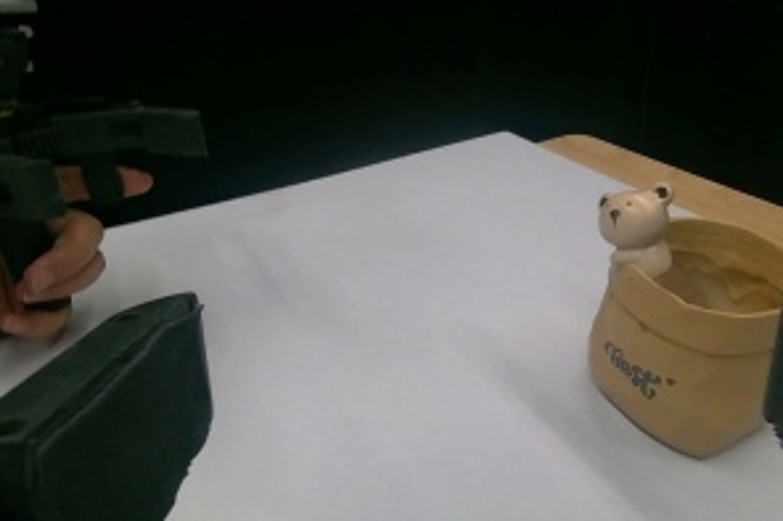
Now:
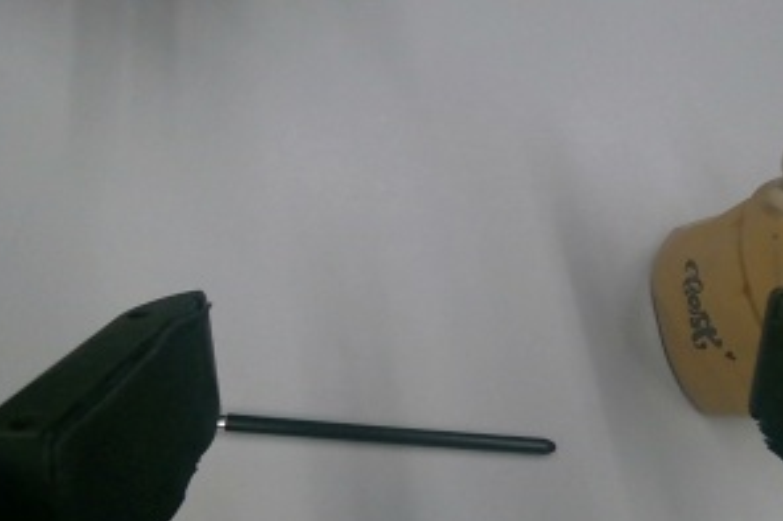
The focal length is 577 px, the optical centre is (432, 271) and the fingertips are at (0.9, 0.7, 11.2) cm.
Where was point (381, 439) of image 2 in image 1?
out of view
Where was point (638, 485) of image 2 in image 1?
out of view
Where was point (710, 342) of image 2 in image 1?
[653, 384]
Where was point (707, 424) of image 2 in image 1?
[709, 466]
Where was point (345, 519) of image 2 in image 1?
out of view
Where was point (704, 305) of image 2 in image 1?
[631, 361]
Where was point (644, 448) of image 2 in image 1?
[671, 508]
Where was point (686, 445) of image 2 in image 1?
[701, 492]
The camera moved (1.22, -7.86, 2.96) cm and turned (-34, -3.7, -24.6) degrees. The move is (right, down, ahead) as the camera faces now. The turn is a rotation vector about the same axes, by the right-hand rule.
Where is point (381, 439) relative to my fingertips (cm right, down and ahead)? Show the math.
Same point in image 1: out of view, so can't triangulate
Depth by eye ≈ 20.0 cm
Right of the camera = (x − centre x) × depth ÷ focal length = (381 − 432) × 20.0 ÷ 577 = -1.8 cm
Down from the camera = (y − centre y) × depth ÷ focal length = (439 − 271) × 20.0 ÷ 577 = 5.8 cm
From the fingertips = (right, down, depth) − fingertips = (-1.8, 5.8, 20.0) − (0.9, 0.7, 11.2) = (-2.7, 5.1, 8.8) cm
Would closing now pinch that exact spot? no
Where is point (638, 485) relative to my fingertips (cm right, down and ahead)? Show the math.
Same point in image 1: out of view, so can't triangulate
Depth by eye ≈ 21.1 cm
Right of the camera = (x − centre x) × depth ÷ focal length = (638 − 432) × 21.1 ÷ 577 = 7.5 cm
Down from the camera = (y − centre y) × depth ÷ focal length = (485 − 271) × 21.1 ÷ 577 = 7.8 cm
From the fingertips = (right, down, depth) − fingertips = (7.5, 7.8, 21.1) − (0.9, 0.7, 11.2) = (6.6, 7.1, 9.9) cm
Would closing now pinch that exact spot? no
